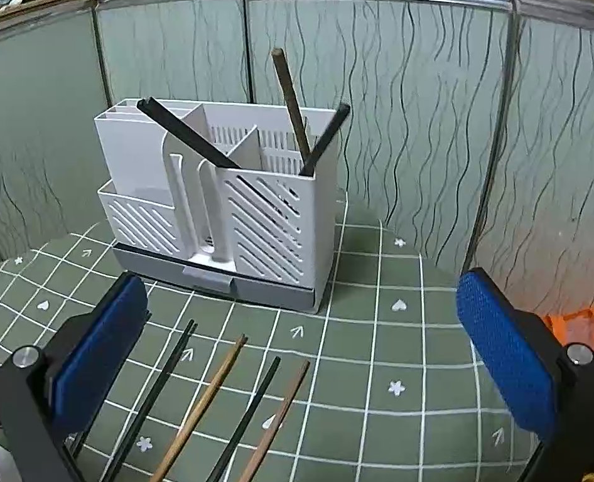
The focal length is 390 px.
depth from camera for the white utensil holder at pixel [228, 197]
~12.5 inches.
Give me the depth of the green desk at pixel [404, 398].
~12.2 inches.
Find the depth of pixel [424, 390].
~12.3 inches.
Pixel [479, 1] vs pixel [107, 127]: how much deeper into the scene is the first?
~3.2 inches.
